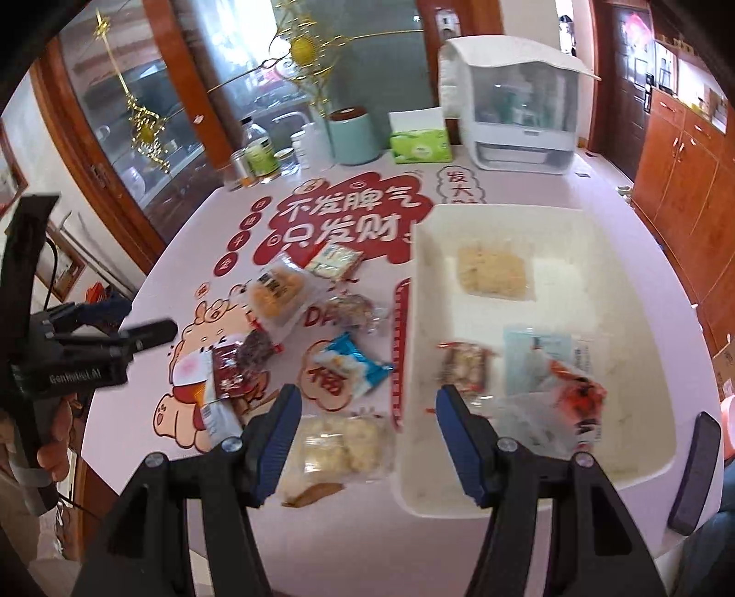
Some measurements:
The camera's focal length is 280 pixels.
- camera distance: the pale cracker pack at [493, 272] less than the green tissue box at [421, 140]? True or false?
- True.
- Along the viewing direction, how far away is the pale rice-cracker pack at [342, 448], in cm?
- 23.1 centimeters.
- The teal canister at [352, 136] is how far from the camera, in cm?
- 54.4 centimeters.
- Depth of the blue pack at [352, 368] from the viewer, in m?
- 0.277 meters.
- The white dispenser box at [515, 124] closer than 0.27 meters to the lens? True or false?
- False.
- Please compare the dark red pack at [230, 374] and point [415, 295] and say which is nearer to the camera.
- Point [415, 295].
